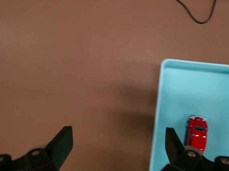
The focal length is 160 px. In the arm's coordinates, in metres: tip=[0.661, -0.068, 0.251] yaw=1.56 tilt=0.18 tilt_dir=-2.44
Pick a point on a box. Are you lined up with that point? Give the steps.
Box: pixel (203, 85)
Going straight down, the gripper lands at: (137, 98)
Offset right in the picture ≈ 0.165 m
Offset up in the picture ≈ 0.033 m
Picture right, in the arm's axes = (cos(yaw), sin(yaw)) = (cos(1.56), sin(1.56)) = (0.011, 1.000)
Picture up, in the arm's axes = (-sin(yaw), cos(yaw)) = (-1.000, 0.011)
Move = offset right · picture right + offset up · picture up = 0.165 · (0.011, 1.000) + 0.033 · (-1.000, 0.011) = (-0.031, 0.165) m
New position = tip + move = (0.661, -0.068) + (-0.031, 0.165) = (0.630, 0.097) m
Distance to move = √((-0.031)² + 0.165²) = 0.168 m
Lined up (within 0.02 m)? 0.168 ≥ 0.02, so no
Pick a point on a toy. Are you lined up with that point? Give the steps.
Toy: pixel (196, 133)
Going straight down, the gripper lands at: (137, 98)
Offset right in the picture ≈ 0.138 m
Offset up in the picture ≈ -0.074 m
Picture right, in the arm's axes = (cos(yaw), sin(yaw)) = (cos(1.56), sin(1.56)) = (0.011, 1.000)
Picture up, in the arm's axes = (-sin(yaw), cos(yaw)) = (-1.000, 0.011)
Move = offset right · picture right + offset up · picture up = 0.138 · (0.011, 1.000) + (-0.074) · (-1.000, 0.011) = (0.076, 0.137) m
New position = tip + move = (0.661, -0.068) + (0.076, 0.137) = (0.737, 0.069) m
Distance to move = √(0.076² + 0.137²) = 0.157 m
Lined up (within 0.02 m)? 0.157 ≥ 0.02, so no
